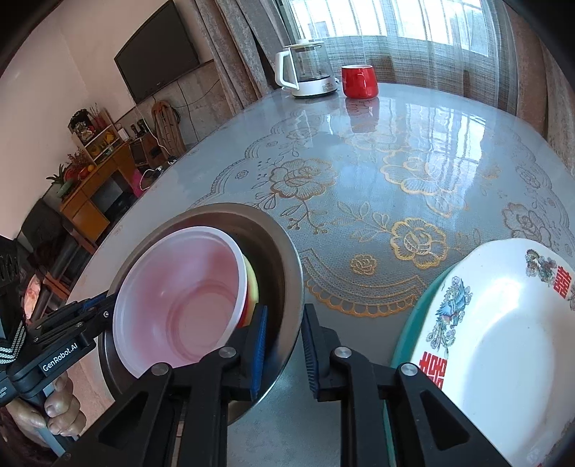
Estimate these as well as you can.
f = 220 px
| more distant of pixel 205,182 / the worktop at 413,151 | pixel 205,182 |
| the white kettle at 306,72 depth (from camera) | 45.0 centimeters |
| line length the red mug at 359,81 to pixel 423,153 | 29.2 centimeters |
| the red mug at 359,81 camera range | 37.9 centimeters |
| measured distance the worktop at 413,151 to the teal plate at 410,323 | 25.3 centimeters |
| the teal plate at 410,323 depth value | 11.8 centimeters |
